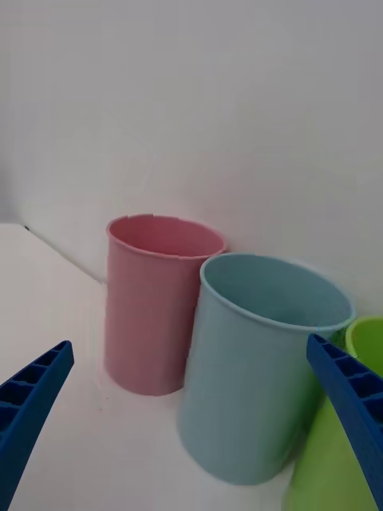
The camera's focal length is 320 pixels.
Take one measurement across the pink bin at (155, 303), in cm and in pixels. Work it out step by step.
True size ~ 26.7 cm
Edge pixels: (162, 395), (167, 217)
Size in pixels = sqrt((167 - 162)**2 + (395 - 217)**2) = 178 px
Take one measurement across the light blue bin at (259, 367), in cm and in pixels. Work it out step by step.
True size ~ 26.5 cm
Edge pixels: (205, 469), (290, 263)
Size in pixels = sqrt((290 - 205)**2 + (469 - 263)**2) = 223 px
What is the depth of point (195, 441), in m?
0.37
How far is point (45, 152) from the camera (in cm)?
76.1
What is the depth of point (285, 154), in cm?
38.0
